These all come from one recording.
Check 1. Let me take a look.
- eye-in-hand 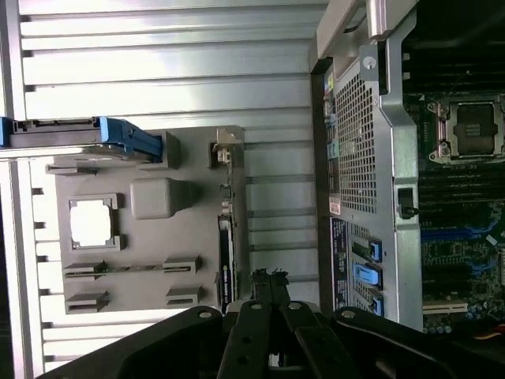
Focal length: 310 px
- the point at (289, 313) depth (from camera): 4.2 inches.
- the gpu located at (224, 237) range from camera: 11.2 inches.
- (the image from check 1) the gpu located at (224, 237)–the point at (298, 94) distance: 7.5 inches.
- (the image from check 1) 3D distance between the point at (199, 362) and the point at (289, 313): 1.3 inches.
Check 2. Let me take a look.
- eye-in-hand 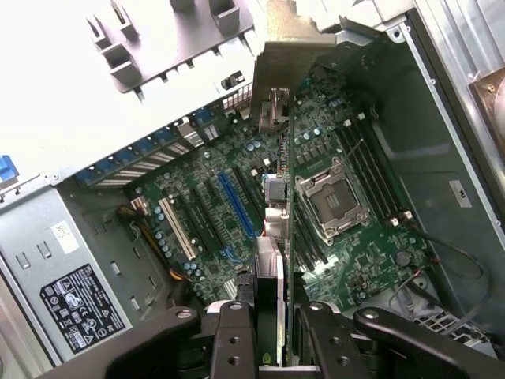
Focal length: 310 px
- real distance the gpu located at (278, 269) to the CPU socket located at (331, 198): 12.0 inches.
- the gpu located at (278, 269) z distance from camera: 4.9 inches.
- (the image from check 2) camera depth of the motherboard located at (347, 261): 16.5 inches.
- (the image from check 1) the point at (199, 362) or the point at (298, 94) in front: The point at (199, 362).
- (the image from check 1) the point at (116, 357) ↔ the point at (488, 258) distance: 16.3 inches.
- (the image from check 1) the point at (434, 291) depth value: 13.8 inches.
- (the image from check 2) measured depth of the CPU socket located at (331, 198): 16.3 inches.
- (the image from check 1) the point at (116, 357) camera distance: 3.1 inches.
